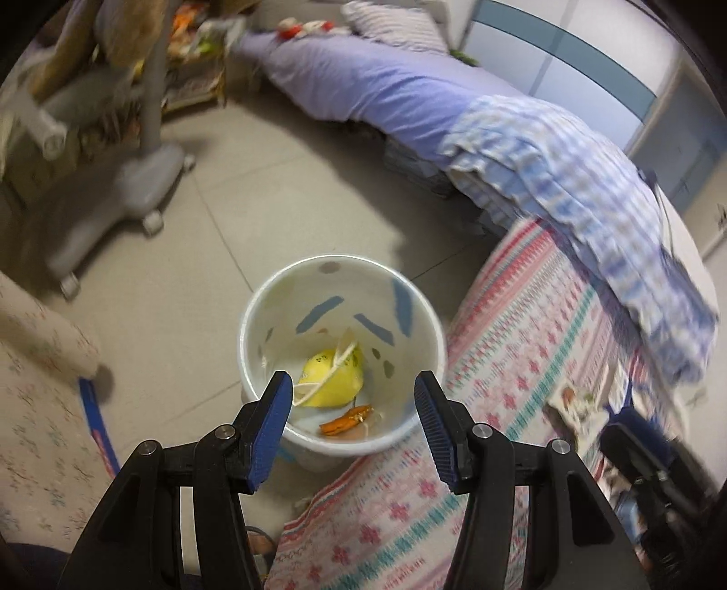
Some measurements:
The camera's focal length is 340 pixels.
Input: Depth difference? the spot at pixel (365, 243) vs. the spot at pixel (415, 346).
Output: ~0.445 metres
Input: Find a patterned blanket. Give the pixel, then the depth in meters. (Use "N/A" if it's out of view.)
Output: (523, 363), 0.262 metres
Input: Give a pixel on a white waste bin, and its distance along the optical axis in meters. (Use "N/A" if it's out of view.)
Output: (255, 318), 0.248 metres
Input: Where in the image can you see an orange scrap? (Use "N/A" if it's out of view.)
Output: (348, 422)
